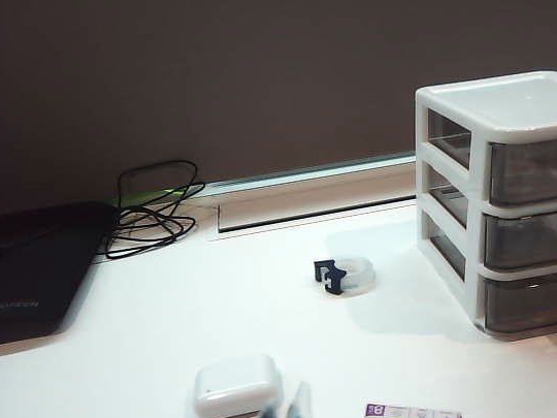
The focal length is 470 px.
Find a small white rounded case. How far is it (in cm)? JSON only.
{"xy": [237, 388], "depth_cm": 30.3}
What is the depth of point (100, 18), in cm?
53.8
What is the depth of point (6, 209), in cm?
61.8
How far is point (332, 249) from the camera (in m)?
0.497
